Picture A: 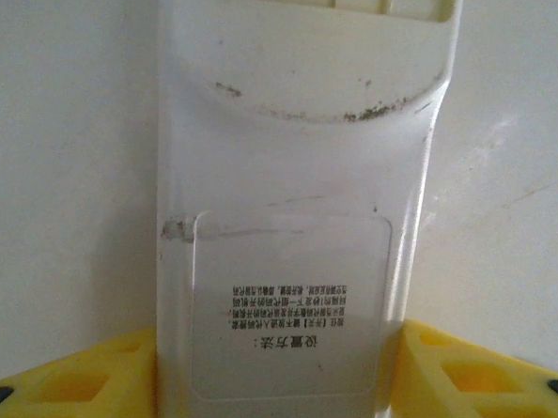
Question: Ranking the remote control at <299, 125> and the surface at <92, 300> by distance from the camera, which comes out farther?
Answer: surface at <92, 300>

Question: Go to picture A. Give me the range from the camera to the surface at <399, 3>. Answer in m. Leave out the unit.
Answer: 0.065

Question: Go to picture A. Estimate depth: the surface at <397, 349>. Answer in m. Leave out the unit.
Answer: 0.080

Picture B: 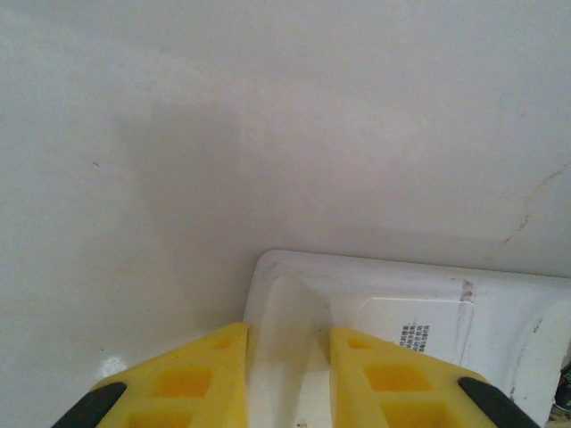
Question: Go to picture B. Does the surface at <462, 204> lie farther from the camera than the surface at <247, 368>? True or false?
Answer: True.

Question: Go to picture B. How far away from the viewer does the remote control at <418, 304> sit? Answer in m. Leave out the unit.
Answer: 0.099

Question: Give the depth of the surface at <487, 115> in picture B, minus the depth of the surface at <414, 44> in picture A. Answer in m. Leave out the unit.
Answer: 0.046

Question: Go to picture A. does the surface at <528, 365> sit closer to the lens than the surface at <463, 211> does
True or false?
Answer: True.

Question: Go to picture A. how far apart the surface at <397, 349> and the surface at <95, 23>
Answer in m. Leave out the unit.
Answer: 0.093

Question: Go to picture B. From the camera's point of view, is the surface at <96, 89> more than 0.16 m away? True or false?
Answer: False.

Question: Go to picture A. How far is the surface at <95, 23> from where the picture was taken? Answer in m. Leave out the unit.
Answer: 0.074

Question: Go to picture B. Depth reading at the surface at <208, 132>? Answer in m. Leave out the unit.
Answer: 0.089

